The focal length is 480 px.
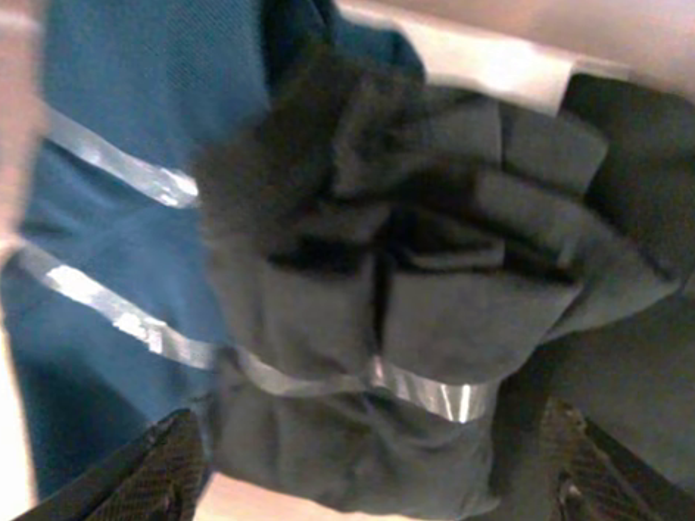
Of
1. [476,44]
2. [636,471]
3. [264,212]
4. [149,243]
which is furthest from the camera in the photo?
[476,44]

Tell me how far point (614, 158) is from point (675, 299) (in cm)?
5.0

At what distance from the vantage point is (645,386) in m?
0.152

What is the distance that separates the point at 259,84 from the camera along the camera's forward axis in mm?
134

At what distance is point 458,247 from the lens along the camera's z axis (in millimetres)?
136

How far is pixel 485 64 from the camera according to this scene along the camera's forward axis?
0.202 meters

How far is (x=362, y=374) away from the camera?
14.9 cm

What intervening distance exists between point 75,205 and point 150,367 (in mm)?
66

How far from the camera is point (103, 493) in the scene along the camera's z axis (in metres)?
0.062

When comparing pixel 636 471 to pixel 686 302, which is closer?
pixel 636 471

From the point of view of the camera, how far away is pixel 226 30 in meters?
0.129

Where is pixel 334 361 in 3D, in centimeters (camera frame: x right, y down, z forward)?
(-0.4, 3.1, 14.6)

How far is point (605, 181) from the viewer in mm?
159

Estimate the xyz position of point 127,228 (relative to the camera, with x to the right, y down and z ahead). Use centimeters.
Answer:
(-7.8, -1.1, 16.9)

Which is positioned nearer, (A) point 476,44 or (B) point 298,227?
(B) point 298,227

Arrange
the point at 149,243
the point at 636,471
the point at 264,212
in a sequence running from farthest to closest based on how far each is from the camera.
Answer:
the point at 149,243
the point at 264,212
the point at 636,471

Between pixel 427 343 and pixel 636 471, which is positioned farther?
pixel 427 343

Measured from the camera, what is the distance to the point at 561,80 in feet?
0.649

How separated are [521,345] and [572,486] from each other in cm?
6.7

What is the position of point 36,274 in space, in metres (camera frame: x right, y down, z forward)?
(-0.125, 0.006, 0.191)

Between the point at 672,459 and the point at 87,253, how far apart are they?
0.216m

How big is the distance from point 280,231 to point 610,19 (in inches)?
6.34

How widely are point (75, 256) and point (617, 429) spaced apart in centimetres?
20.3
